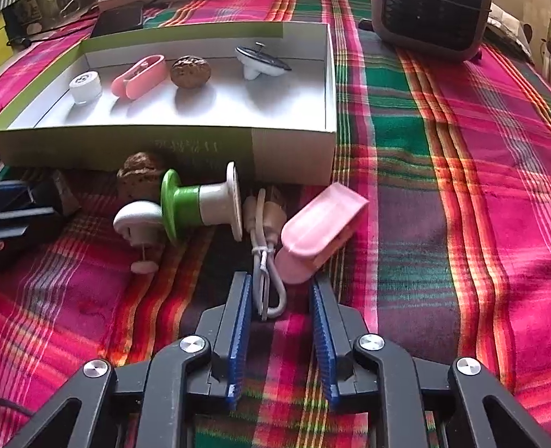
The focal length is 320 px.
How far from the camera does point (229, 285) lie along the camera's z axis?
0.13m

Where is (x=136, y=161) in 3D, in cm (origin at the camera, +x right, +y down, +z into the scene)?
(-6.4, -2.8, 13.6)

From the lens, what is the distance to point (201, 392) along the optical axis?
68 mm

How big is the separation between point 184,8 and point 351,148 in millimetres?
351

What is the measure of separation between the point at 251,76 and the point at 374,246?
0.514 ft

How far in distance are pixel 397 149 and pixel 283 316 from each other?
0.389 feet

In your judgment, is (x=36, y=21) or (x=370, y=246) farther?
(x=36, y=21)

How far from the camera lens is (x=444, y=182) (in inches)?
6.41

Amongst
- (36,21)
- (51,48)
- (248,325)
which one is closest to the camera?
(248,325)

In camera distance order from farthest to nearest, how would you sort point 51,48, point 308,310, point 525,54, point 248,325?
1. point 51,48
2. point 525,54
3. point 308,310
4. point 248,325

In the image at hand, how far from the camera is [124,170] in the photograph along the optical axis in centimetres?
13.5

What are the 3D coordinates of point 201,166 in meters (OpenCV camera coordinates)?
(-0.037, -0.029, 0.157)

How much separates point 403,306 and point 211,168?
11.1cm

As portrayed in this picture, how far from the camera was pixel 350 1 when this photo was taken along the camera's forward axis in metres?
0.38

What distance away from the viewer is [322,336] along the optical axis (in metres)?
0.09

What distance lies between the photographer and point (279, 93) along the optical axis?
0.697 ft

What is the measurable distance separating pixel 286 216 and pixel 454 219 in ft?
0.29

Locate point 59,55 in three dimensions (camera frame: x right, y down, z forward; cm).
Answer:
(-28.6, -21.4, 30.7)

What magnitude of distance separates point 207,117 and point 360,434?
193 millimetres

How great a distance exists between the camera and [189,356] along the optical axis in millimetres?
75

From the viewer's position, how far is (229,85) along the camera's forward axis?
22.1 cm

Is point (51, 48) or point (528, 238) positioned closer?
point (528, 238)
